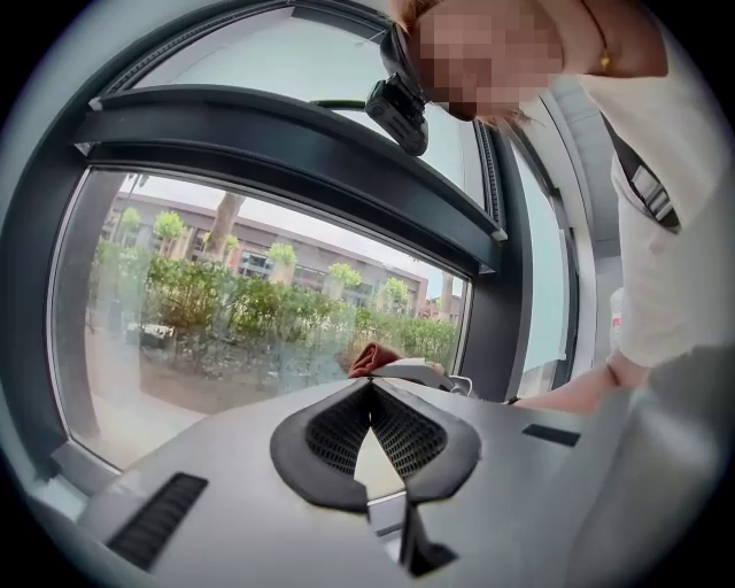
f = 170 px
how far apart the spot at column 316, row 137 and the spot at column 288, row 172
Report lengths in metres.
0.057 metres or so.
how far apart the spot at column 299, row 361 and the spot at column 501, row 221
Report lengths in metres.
0.458 metres or so.
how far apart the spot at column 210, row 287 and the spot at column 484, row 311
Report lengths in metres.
0.495 metres or so.
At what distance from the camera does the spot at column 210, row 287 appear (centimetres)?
19.8 centimetres from the camera.
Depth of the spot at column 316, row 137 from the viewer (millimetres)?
It's 156 millimetres away.
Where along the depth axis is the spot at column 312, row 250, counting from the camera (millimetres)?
The depth is 255 millimetres.
